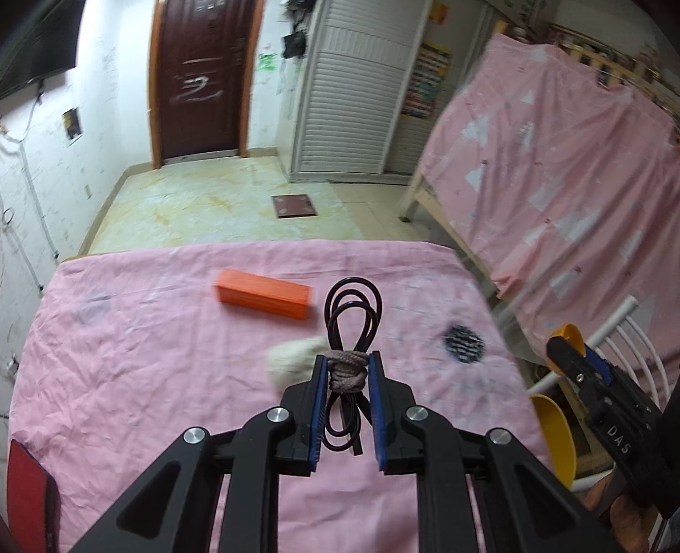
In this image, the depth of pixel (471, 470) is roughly 0.056 meters.
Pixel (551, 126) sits 0.865 meters from the camera.
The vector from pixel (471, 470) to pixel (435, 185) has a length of 1.714 meters.
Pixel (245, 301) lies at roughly 0.248 meters from the camera.
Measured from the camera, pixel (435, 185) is 1.555 meters away.
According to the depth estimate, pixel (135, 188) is 1.692 meters from the camera.
